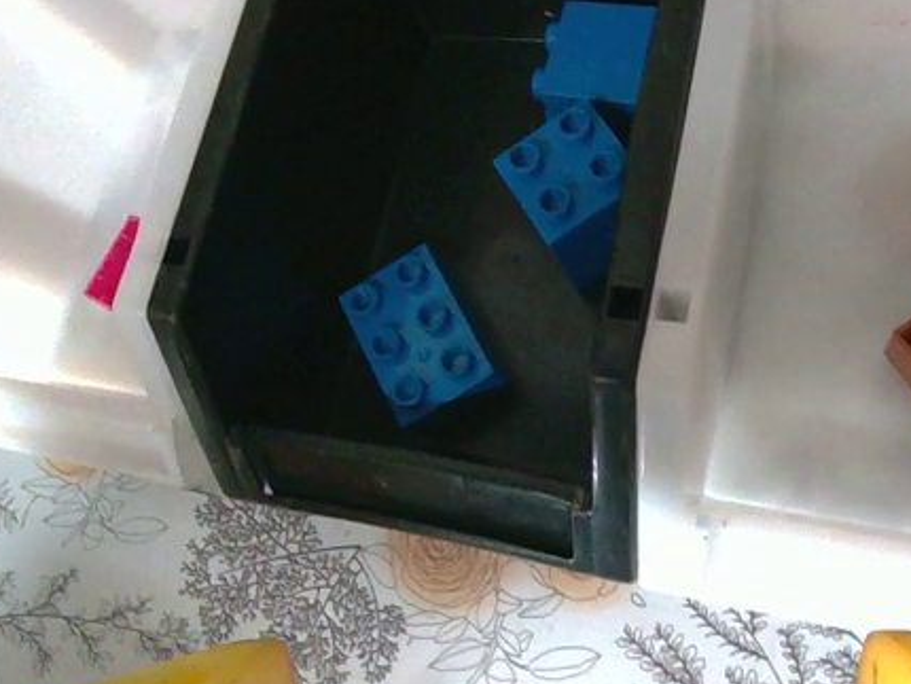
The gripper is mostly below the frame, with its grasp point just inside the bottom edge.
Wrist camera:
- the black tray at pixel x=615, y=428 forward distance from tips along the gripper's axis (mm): 81
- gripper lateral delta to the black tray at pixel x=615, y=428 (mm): right by 9
